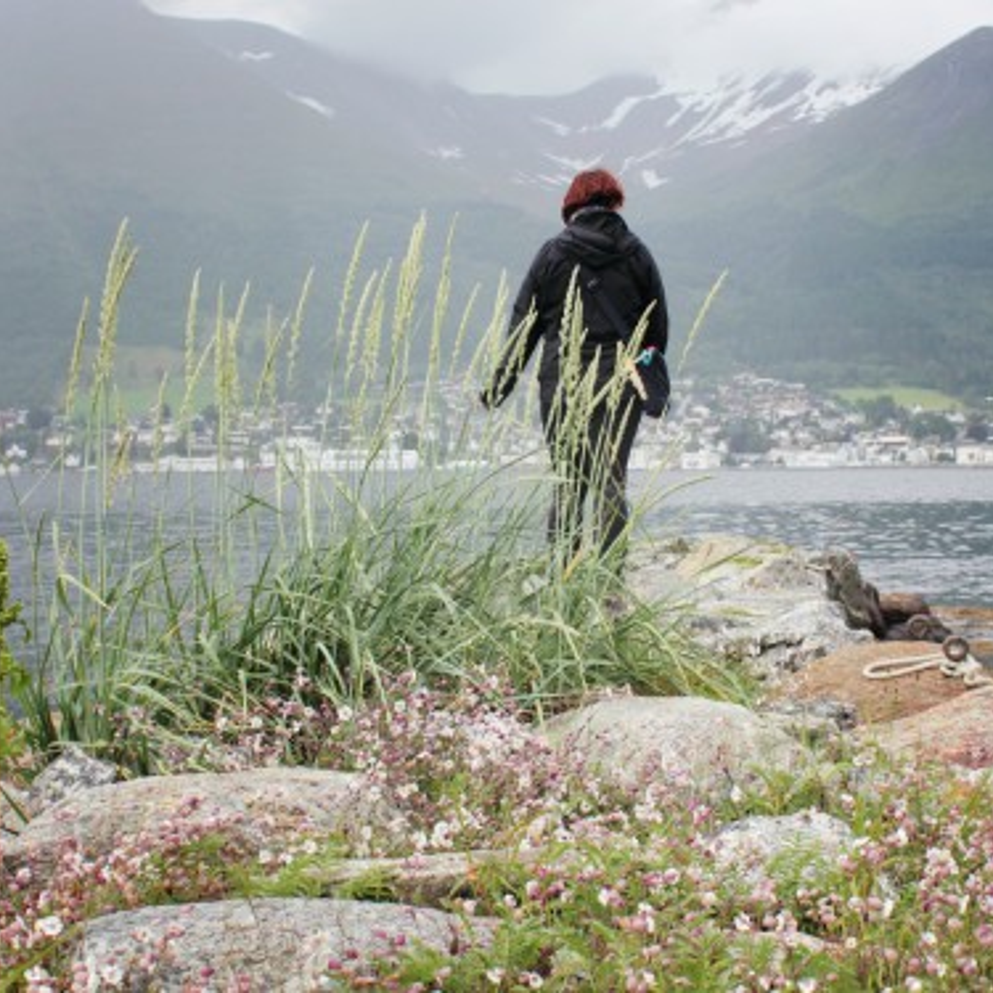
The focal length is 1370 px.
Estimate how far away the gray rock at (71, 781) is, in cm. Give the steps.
Endpoints: (28, 803), (115, 766)
Actual size ~ 31.8 cm
Size in pixels = sqrt((115 - 28)**2 + (803 - 766)**2) = 95 px
Distance from the camera = focal length * actual size / size in pixels = 1370 * 31.8 / 95 = 458.6 cm
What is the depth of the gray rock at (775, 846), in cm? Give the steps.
Endpoints: (713, 857), (858, 838)
Actual size ~ 37.3 cm
Size in pixels = sqrt((858 - 713)**2 + (857 - 838)**2) = 146 px
Distance from the camera = focal length * actual size / size in pixels = 1370 * 37.3 / 146 = 350.0 cm
